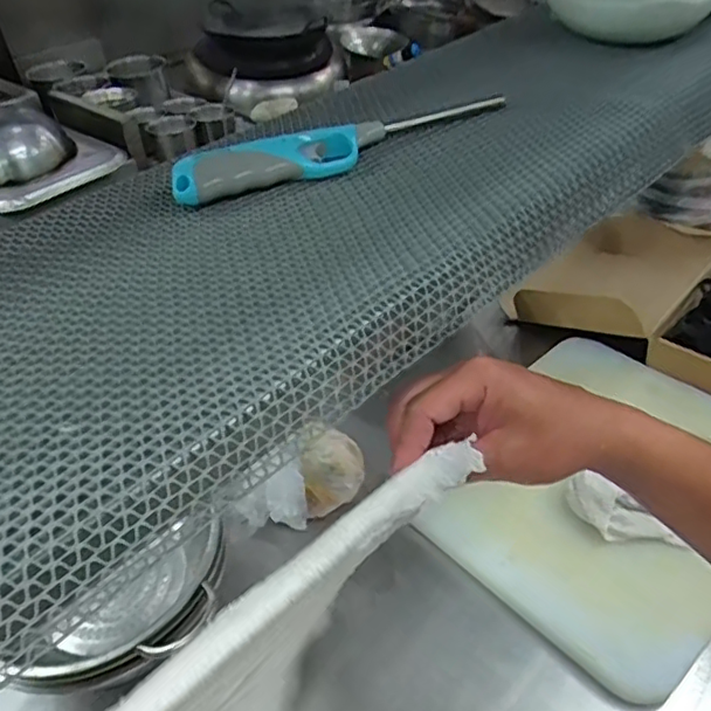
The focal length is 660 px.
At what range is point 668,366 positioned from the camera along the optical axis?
2.799 ft

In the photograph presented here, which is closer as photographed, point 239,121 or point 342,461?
point 342,461

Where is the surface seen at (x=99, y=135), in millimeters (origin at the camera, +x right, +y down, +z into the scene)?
(-642, -553, 1658)

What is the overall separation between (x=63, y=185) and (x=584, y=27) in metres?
1.27

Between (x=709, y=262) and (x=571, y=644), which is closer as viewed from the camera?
(x=571, y=644)

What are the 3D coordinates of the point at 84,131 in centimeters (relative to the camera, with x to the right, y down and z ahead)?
(-68.6, -56.8, 167.4)

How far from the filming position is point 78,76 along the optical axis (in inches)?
77.57

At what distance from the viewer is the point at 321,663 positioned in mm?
620

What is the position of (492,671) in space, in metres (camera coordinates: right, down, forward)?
(0.125, 0.289, 0.603)

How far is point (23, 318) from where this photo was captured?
65.1cm

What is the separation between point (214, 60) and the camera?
214.6 centimetres

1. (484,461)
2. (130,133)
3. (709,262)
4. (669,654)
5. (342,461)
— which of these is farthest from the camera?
(130,133)

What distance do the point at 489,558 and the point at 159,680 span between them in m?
0.45

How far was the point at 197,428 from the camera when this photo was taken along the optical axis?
53.0cm

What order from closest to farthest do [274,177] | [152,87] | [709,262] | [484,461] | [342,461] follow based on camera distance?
[484,461] → [274,177] → [342,461] → [709,262] → [152,87]

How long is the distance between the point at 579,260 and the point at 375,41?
1.58 metres

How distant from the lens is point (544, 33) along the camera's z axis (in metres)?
0.71

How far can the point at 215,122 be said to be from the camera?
1.72 meters

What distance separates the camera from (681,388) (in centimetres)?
84.2

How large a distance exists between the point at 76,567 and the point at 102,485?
0.193ft

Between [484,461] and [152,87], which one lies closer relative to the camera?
[484,461]

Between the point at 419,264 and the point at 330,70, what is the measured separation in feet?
5.82

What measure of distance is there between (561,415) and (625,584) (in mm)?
378
